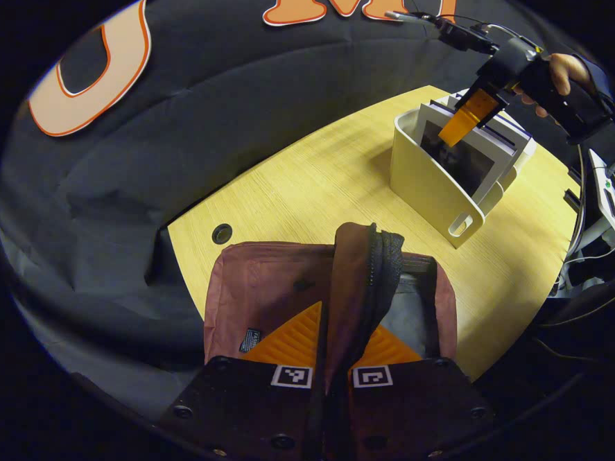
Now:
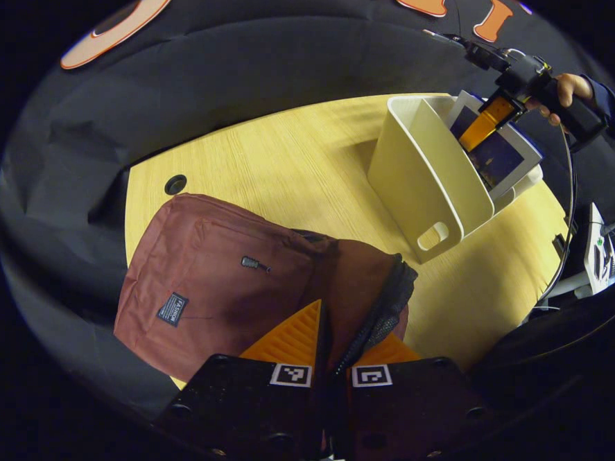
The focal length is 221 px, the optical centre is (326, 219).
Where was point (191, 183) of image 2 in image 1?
[236, 229]
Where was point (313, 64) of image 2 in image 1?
[310, 96]
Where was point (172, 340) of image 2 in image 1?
hidden
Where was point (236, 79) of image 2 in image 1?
[248, 125]
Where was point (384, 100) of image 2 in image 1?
[378, 110]
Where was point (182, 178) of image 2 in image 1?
[226, 226]
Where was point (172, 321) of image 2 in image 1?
hidden
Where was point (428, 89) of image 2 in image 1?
[412, 87]
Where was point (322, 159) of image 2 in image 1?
[347, 180]
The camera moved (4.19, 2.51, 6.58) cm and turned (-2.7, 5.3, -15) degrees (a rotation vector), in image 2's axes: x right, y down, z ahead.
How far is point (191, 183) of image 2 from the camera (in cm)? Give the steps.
In image 1: (236, 229)
Lens distortion: too large to triangulate
Depth ~ 42.6 cm
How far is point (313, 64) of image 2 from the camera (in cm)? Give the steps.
In image 1: (310, 96)
Lens distortion: too large to triangulate
Depth ~ 37.0 cm
